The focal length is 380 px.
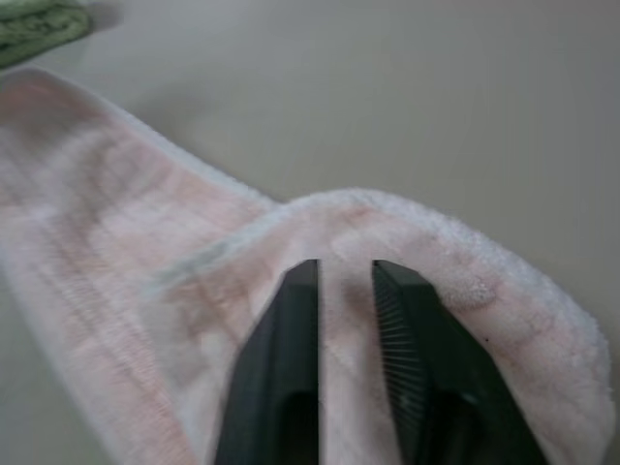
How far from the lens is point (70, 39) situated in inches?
14.35

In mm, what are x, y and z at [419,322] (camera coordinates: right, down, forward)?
(21, 16, 69)

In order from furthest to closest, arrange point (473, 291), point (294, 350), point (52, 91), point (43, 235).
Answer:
point (52, 91) → point (43, 235) → point (473, 291) → point (294, 350)

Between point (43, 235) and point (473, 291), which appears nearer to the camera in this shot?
point (473, 291)

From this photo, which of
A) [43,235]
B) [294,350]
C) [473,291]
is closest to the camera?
[294,350]

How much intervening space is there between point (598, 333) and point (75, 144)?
24.5 cm

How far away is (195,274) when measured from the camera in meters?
0.12

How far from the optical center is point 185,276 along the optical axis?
4.89 inches

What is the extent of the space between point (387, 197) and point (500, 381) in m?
0.07

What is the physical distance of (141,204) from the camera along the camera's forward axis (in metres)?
0.18

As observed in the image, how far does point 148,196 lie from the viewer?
0.606 ft

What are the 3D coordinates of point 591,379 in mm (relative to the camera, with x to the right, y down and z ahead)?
(65, 34, 86)

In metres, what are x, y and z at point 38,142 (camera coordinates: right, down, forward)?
(-0.154, -0.051, 0.217)

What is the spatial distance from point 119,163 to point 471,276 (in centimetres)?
18.0

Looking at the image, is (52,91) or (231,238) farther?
(52,91)

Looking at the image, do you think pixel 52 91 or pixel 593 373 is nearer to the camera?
pixel 593 373

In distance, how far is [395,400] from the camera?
0.242ft

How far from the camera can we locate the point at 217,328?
0.12 metres

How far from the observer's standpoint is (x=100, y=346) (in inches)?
5.29

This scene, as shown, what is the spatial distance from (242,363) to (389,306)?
33 millimetres

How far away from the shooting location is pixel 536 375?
9.1 centimetres

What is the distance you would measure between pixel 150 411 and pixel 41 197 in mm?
133

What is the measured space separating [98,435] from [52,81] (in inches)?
8.55
